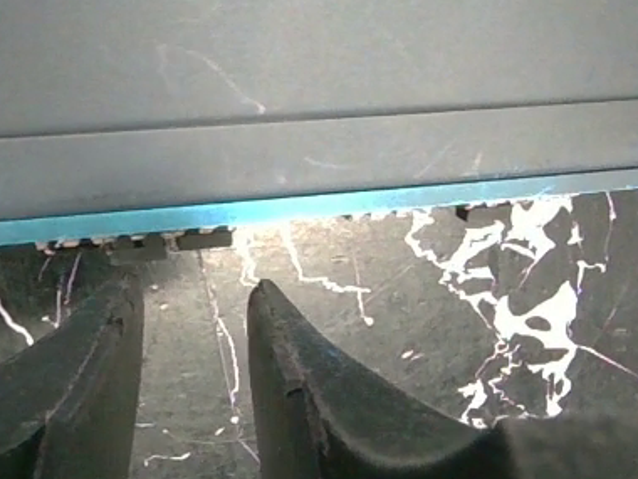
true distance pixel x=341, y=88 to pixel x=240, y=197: 2.9cm
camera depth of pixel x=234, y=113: 13.6cm
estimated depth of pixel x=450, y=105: 15.2cm
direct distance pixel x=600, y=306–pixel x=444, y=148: 11.3cm
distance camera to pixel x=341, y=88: 14.2cm
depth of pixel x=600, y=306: 24.1cm
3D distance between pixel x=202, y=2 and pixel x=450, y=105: 5.5cm
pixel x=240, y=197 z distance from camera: 14.3cm
